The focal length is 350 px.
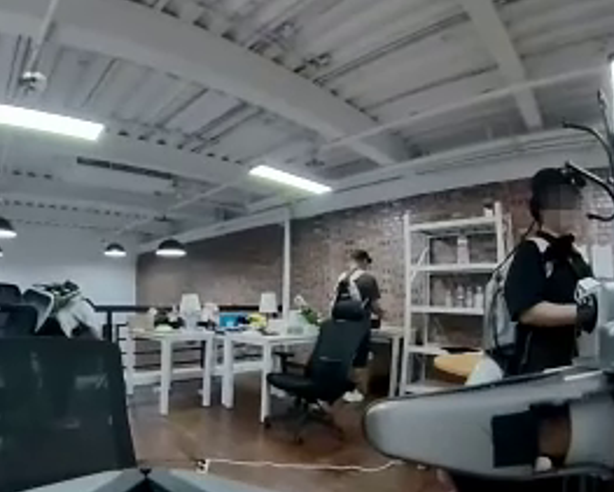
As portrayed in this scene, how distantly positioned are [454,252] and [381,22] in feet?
8.58

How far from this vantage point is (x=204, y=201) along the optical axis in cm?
554.9

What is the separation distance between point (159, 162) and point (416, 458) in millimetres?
4450

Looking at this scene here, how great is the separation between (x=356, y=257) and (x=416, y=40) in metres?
2.16

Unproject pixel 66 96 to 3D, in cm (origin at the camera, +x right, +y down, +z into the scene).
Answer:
(-205.6, -151.5, 267.5)

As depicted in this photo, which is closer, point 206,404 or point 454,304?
point 206,404

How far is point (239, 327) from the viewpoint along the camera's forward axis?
360.4 cm

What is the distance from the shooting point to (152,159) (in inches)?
157.27

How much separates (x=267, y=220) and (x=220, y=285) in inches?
51.75

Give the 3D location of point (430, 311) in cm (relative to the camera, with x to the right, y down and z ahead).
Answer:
(134.3, 65.8, 402.1)

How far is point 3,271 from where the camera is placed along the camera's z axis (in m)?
3.60

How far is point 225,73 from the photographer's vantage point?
95.70 inches

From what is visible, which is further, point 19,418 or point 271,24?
point 271,24

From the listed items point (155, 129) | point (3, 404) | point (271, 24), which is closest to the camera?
point (3, 404)

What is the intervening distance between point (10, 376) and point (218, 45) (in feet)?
8.41

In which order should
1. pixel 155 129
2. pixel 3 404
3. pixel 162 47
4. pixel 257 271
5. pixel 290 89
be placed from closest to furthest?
pixel 3 404 < pixel 162 47 < pixel 290 89 < pixel 155 129 < pixel 257 271

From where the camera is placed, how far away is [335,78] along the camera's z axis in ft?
10.64

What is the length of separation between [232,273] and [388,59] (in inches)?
154.02

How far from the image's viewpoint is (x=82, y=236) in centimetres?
461.2

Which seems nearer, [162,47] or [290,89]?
[162,47]

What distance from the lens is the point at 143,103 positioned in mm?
3152

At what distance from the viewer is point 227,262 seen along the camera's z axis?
5.85 m

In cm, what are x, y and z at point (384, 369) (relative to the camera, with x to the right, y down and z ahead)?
(97.4, 141.8, 432.3)
